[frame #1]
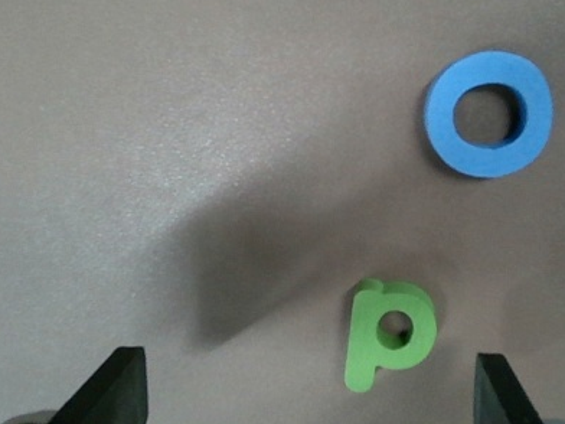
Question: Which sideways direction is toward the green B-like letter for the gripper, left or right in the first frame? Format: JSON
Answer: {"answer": "right"}

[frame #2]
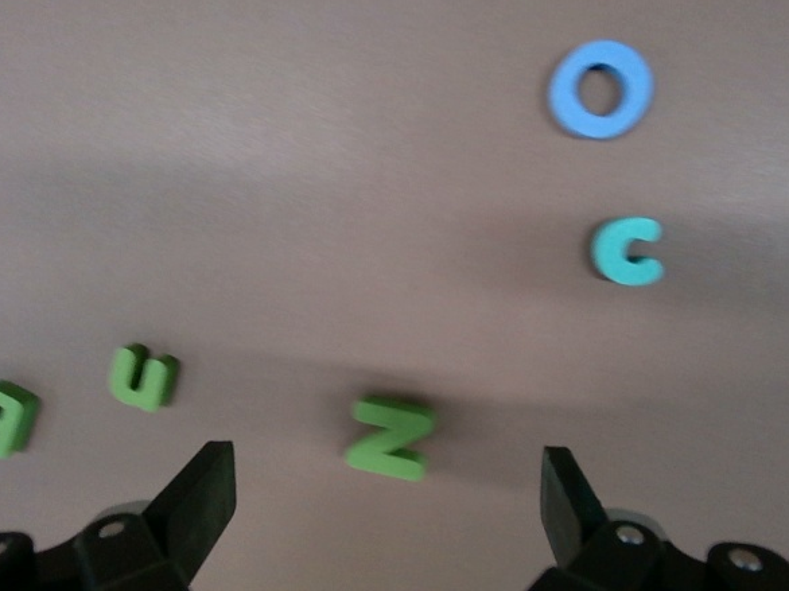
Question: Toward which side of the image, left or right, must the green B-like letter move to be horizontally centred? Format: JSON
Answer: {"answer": "right"}

